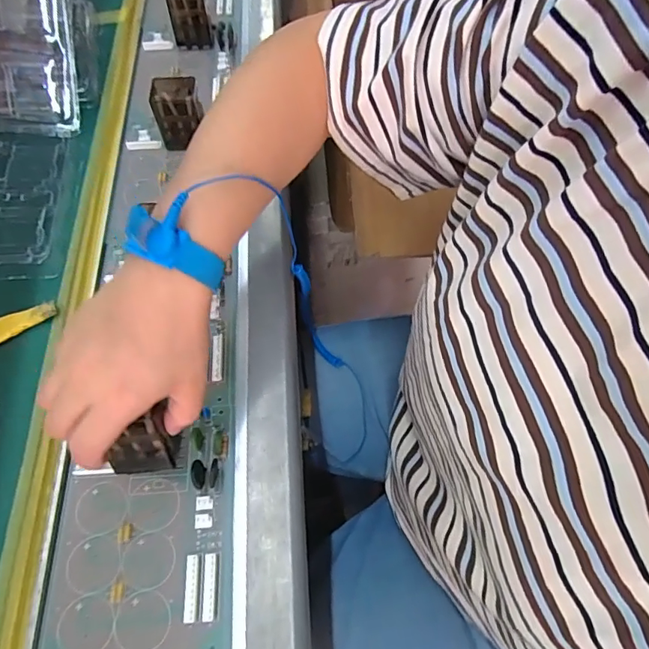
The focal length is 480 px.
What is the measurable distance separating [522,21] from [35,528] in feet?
1.39

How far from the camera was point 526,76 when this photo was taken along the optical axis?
0.766 ft

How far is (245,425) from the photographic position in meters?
0.36

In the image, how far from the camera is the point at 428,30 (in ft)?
0.90

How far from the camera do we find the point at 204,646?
30.9 cm

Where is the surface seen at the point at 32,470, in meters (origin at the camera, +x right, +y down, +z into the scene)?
(-0.208, 0.104, 0.343)

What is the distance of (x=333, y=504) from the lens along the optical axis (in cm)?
70.0

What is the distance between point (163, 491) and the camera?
1.151ft

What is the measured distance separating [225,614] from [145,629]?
0.05 metres

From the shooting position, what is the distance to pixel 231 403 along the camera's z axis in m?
0.38

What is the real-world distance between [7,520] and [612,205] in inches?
16.15

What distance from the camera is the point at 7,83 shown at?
476mm

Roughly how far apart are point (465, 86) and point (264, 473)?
0.918 feet

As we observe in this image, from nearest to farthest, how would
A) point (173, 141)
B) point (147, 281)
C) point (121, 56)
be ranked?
point (147, 281) < point (173, 141) < point (121, 56)

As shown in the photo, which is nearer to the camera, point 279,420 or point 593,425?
point 593,425

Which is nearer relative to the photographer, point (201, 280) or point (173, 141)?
point (201, 280)

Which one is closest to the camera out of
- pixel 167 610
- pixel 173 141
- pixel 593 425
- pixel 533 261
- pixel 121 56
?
pixel 593 425

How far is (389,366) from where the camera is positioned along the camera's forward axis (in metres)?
0.55

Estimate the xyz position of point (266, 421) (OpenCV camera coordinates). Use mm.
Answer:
(-44, 73, 360)

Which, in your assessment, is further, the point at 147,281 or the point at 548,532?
the point at 147,281

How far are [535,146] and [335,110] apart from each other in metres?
0.14

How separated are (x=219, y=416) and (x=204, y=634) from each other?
0.14 meters

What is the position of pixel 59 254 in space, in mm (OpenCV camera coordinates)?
(-235, -62, 426)
